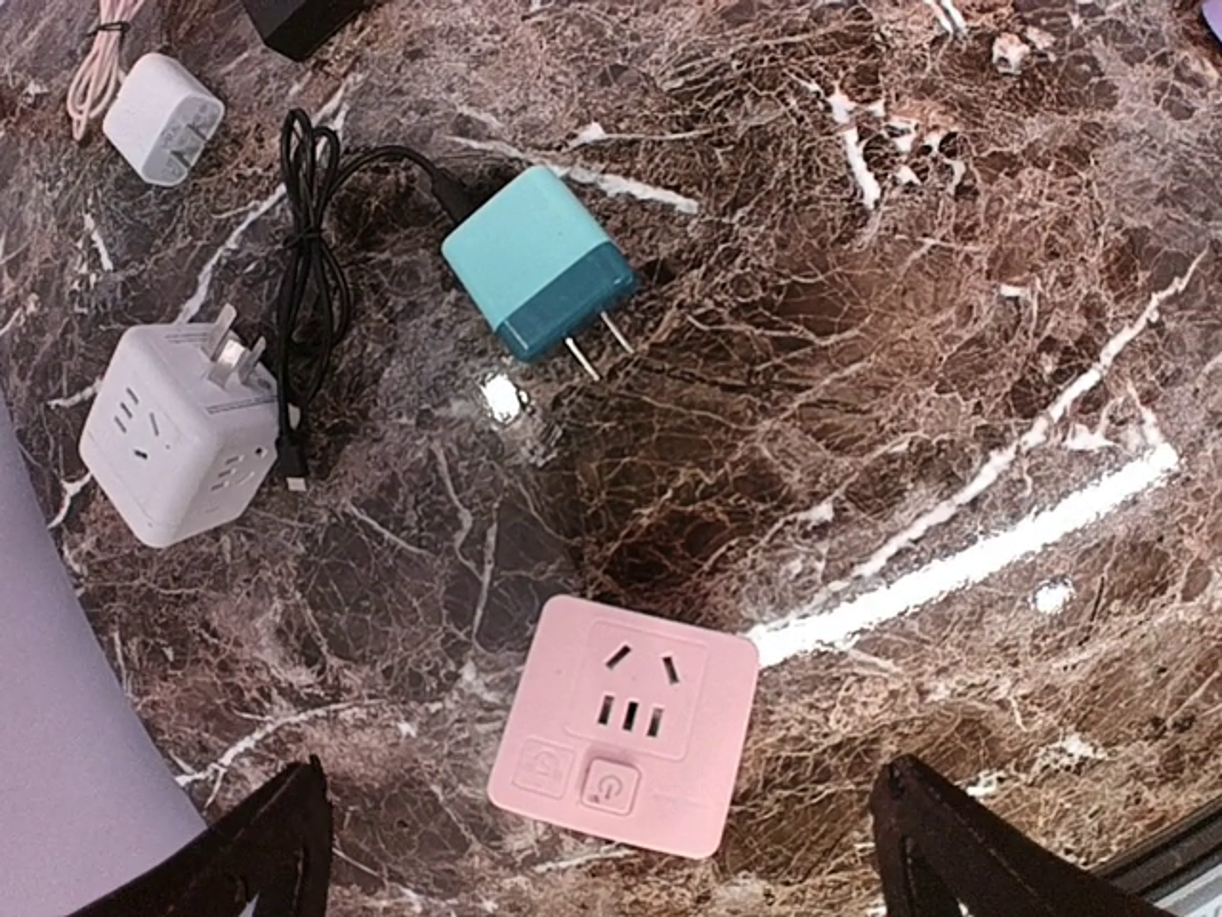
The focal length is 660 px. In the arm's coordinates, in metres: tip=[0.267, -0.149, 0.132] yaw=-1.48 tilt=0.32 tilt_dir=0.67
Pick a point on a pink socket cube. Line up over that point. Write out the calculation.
Pink socket cube: at (621, 746)
Spot straight below the gripper: (659, 624)
Offset right in the picture ≈ -0.007 m
Offset up in the picture ≈ -0.025 m
Picture right, in the arm's axes = (cos(yaw), sin(yaw)) = (cos(-1.48), sin(-1.48)) = (0.091, -0.996)
Picture up, in the arm's axes = (-sin(yaw), cos(yaw)) = (0.996, 0.091)
Move = offset right × picture right + offset up × picture up = -0.007 × (0.091, -0.996) + (-0.025) × (0.996, 0.091) = (-0.026, 0.005) m
New position = tip + move = (0.267, -0.149) + (-0.026, 0.005) = (0.241, -0.144) m
Distance to move = √((-0.026)² + 0.005²) = 0.026 m
Already lined up (within 0.02 m)? 0.026 ≥ 0.02, so no
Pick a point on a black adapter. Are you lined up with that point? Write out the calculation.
Black adapter: at (294, 27)
Spot straight below the gripper: (659, 624)
Offset right in the picture ≈ -0.125 m
Offset up in the picture ≈ 0.194 m
Picture right, in the arm's axes = (cos(yaw), sin(yaw)) = (cos(-1.48), sin(-1.48)) = (0.091, -0.996)
Picture up, in the arm's axes = (-sin(yaw), cos(yaw)) = (0.996, 0.091)
Move = offset right × picture right + offset up × picture up = -0.125 × (0.091, -0.996) + 0.194 × (0.996, 0.091) = (0.182, 0.142) m
New position = tip + move = (0.267, -0.149) + (0.182, 0.142) = (0.449, -0.007) m
Distance to move = √(0.182² + 0.142²) = 0.231 m
Lined up (within 0.02 m)? 0.231 ≥ 0.02, so no
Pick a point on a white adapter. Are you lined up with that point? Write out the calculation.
White adapter: at (163, 115)
Spot straight below the gripper: (659, 624)
Offset right in the picture ≈ -0.183 m
Offset up in the picture ≈ 0.173 m
Picture right, in the arm's axes = (cos(yaw), sin(yaw)) = (cos(-1.48), sin(-1.48)) = (0.091, -0.996)
Picture up, in the arm's axes = (-sin(yaw), cos(yaw)) = (0.996, 0.091)
Move = offset right × picture right + offset up × picture up = -0.183 × (0.091, -0.996) + 0.173 × (0.996, 0.091) = (0.156, 0.198) m
New position = tip + move = (0.267, -0.149) + (0.156, 0.198) = (0.423, 0.049) m
Distance to move = √(0.156² + 0.198²) = 0.252 m
Lined up (within 0.02 m)? 0.252 ≥ 0.02, so no
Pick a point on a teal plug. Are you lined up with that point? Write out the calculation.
Teal plug: at (537, 262)
Spot straight below the gripper: (659, 624)
Offset right in the picture ≈ -0.034 m
Offset up in the picture ≈ 0.094 m
Picture right, in the arm's axes = (cos(yaw), sin(yaw)) = (cos(-1.48), sin(-1.48)) = (0.091, -0.996)
Picture up, in the arm's axes = (-sin(yaw), cos(yaw)) = (0.996, 0.091)
Move = offset right × picture right + offset up × picture up = -0.034 × (0.091, -0.996) + 0.094 × (0.996, 0.091) = (0.091, 0.042) m
New position = tip + move = (0.267, -0.149) + (0.091, 0.042) = (0.358, -0.107) m
Distance to move = √(0.091² + 0.042²) = 0.100 m
Lined up (within 0.02 m)? 0.100 ≥ 0.02, so no
